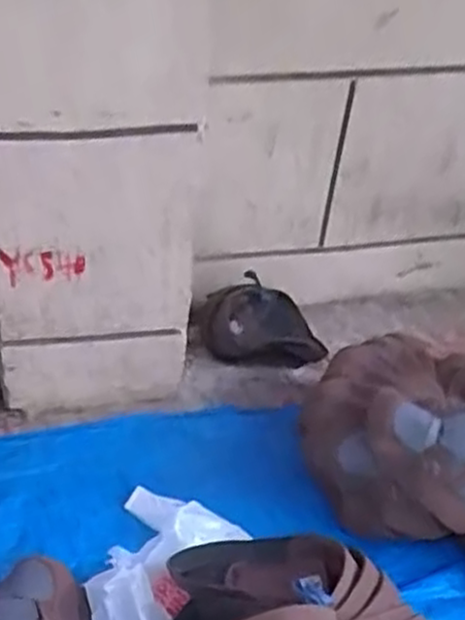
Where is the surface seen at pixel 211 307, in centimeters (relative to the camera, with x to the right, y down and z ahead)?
(-4.4, 0.2, 146.7)

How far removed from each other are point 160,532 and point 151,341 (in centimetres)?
35.1

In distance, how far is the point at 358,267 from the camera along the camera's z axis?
63.70 inches

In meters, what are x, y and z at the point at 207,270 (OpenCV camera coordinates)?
(-0.054, -0.067, 1.502)

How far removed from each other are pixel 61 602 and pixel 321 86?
96.5 cm

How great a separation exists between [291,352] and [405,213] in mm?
390

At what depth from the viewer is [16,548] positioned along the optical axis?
3.212 feet

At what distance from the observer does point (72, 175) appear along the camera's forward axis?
3.631 feet

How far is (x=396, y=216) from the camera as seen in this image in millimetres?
1594

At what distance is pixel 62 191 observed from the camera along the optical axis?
113.0 cm

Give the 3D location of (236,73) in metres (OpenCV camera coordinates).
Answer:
(-0.004, -0.357, 1.320)

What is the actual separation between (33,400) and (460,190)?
0.931 metres

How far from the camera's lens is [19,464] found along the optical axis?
3.661 ft

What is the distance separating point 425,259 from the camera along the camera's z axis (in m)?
1.681

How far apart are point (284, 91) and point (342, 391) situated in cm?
55.5

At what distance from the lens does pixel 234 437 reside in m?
1.148

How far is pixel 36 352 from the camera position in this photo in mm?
1189

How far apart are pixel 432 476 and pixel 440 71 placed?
2.596ft

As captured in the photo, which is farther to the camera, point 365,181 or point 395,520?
point 365,181
